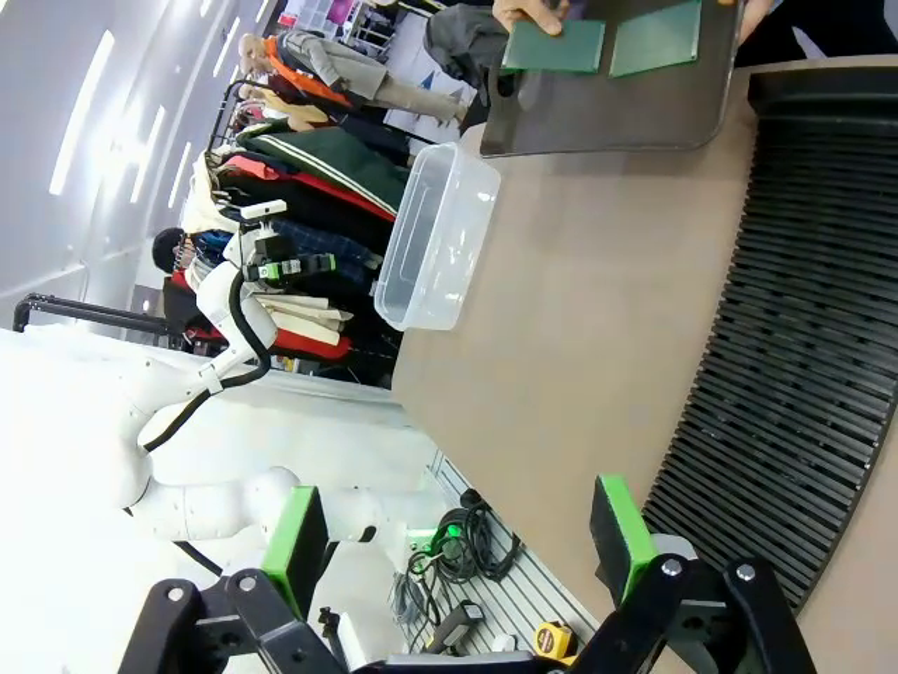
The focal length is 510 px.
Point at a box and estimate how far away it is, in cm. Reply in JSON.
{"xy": [435, 232], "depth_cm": 78.5}
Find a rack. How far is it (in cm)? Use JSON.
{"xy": [786, 351], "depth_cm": 32.9}
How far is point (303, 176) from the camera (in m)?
1.81
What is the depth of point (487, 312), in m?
0.80
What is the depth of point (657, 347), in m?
0.48
